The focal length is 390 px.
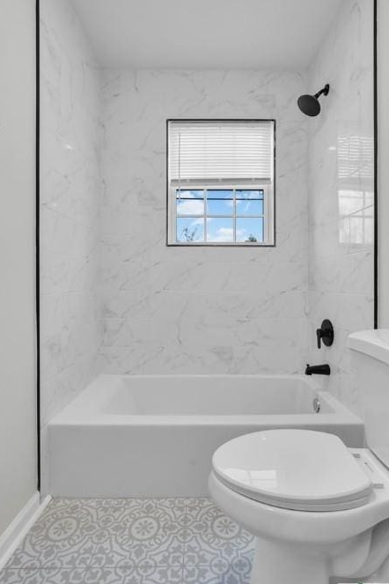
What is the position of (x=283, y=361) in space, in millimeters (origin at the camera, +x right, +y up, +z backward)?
(642, -498, -2791)

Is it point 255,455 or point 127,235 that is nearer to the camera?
point 255,455

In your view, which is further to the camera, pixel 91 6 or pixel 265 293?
pixel 265 293

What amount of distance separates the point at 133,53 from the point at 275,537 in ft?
9.10

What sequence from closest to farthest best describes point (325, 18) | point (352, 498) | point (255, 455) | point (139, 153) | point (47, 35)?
point (352, 498)
point (255, 455)
point (47, 35)
point (325, 18)
point (139, 153)

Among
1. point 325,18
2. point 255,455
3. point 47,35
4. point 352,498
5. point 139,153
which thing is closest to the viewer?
point 352,498

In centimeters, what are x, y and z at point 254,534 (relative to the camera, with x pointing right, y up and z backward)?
(17, -69, -112)

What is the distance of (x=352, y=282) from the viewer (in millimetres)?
1998

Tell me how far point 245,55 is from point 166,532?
278 cm

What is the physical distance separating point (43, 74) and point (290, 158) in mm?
1686

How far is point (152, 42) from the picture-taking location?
7.99ft

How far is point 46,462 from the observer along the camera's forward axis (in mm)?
1875

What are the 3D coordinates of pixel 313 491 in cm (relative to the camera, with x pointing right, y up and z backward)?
(33, -56, -109)

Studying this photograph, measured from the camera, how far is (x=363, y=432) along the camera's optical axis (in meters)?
1.87

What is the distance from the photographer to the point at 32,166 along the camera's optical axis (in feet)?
5.65

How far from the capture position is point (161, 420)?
1902 mm

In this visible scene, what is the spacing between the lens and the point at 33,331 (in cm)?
176

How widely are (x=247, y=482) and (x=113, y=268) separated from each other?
76.9 inches

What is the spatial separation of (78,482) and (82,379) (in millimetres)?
656

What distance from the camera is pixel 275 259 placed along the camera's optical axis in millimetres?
2778

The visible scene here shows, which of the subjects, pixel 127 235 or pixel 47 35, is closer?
pixel 47 35

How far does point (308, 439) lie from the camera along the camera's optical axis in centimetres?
140

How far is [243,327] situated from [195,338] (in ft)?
1.15
